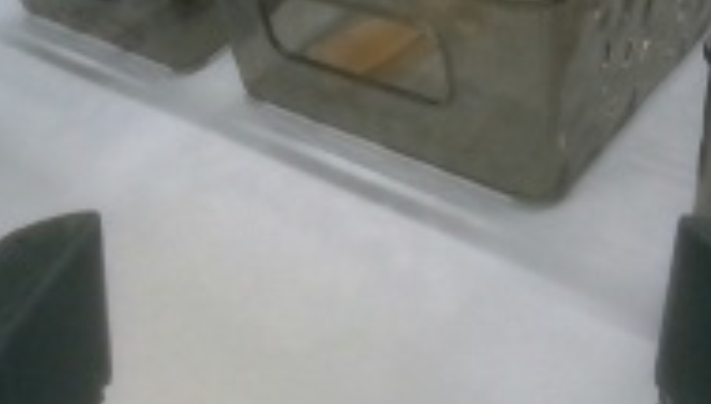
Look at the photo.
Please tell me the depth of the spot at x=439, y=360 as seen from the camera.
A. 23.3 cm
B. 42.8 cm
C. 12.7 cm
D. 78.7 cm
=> A
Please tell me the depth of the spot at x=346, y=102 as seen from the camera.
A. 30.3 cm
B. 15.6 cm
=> A
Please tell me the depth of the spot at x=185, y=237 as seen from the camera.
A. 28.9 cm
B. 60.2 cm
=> A
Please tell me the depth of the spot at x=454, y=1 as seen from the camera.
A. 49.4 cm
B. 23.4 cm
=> B
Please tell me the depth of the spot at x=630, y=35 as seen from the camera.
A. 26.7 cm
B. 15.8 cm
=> A
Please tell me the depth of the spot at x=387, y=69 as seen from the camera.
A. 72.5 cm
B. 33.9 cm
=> B
